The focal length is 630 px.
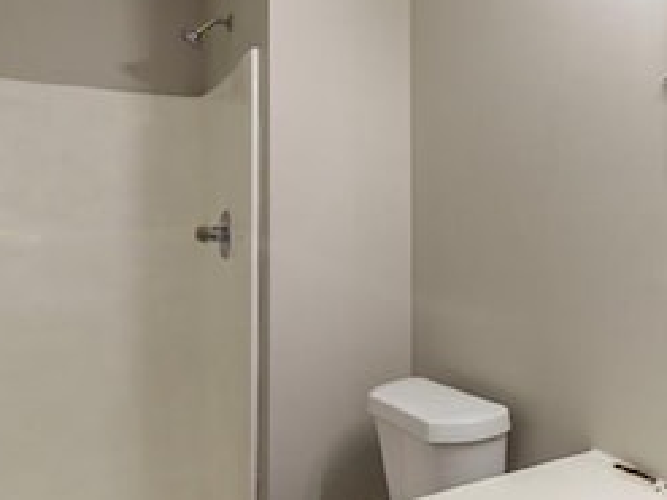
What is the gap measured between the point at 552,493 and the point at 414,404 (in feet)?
1.57

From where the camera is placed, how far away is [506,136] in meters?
1.40

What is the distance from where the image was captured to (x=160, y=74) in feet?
8.45

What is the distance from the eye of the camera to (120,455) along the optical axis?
2.52m

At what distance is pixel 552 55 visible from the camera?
1.24 meters

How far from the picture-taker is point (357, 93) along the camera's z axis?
1788 mm

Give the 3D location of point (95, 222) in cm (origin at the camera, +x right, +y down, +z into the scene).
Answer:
(-82, -11, 249)

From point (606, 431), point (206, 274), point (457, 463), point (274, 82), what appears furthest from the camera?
point (206, 274)

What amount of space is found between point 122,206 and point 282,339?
107 centimetres

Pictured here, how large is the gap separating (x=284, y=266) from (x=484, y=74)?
28.6 inches

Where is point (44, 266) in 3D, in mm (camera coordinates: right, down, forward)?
(-956, 47, 2423)

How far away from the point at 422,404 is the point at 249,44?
1146 millimetres

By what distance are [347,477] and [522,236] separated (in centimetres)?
90

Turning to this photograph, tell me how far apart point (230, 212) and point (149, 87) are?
0.84 metres

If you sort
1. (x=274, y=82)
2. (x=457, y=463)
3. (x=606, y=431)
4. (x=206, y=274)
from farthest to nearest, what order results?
(x=206, y=274), (x=274, y=82), (x=457, y=463), (x=606, y=431)

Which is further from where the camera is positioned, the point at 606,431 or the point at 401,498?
the point at 401,498

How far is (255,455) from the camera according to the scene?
1.81m

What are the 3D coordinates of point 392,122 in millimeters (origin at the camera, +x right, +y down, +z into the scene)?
(195, -377, 1829)

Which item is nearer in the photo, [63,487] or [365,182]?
[365,182]

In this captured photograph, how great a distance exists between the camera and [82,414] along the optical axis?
2.48 m

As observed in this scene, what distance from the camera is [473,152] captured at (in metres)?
1.53

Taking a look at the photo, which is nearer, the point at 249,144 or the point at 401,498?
the point at 401,498

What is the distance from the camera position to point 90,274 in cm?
248
